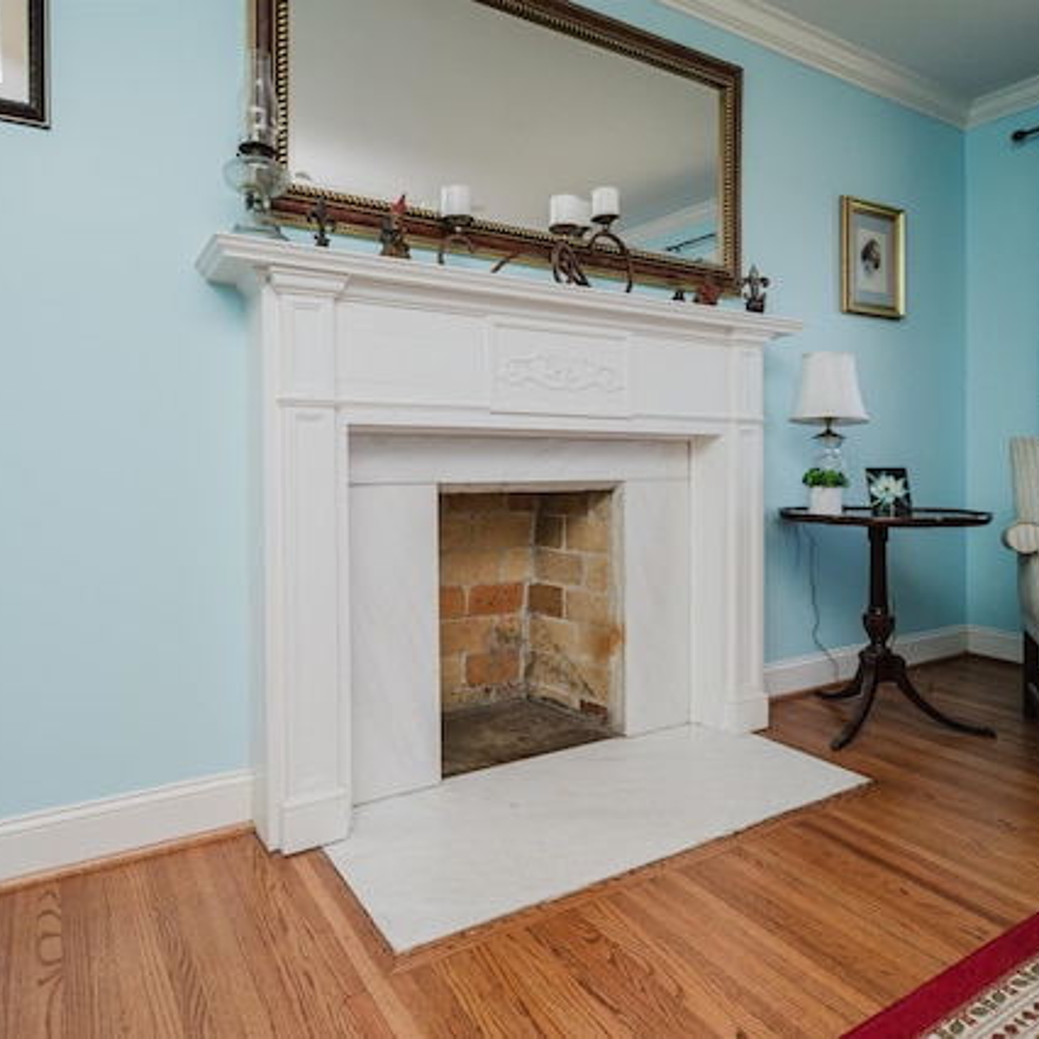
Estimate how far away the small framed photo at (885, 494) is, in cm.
250.4
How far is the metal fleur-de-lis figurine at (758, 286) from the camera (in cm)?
260.5
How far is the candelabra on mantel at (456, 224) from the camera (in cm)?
207.4
